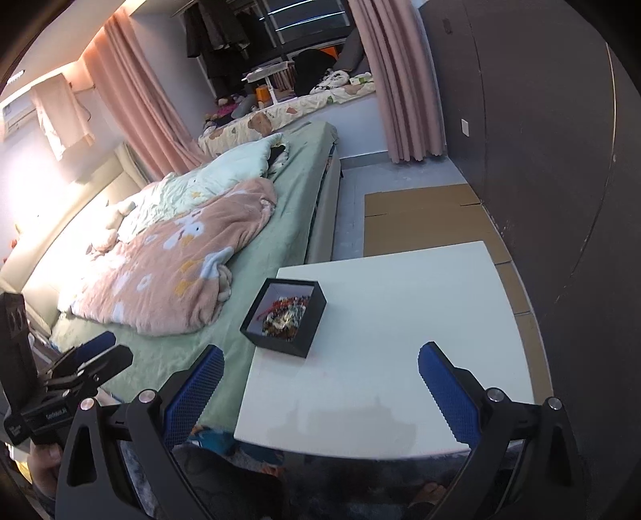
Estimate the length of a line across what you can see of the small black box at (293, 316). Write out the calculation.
True size ≈ 12.2 cm
Endpoints: (253, 301), (318, 325)
Apparent size = √((318 - 253)² + (325 - 301)²) = 69 px
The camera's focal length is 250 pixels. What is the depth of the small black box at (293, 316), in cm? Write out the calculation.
Depth = focal length × true size / apparent size = 250 × 12.2 / 69 = 44.2 cm
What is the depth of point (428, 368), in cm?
9.8
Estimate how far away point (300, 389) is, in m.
0.35
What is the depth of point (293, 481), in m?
0.56
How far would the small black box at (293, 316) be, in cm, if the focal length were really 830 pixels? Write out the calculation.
Depth = focal length × true size / apparent size = 830 × 12.2 / 69 = 146.8 cm
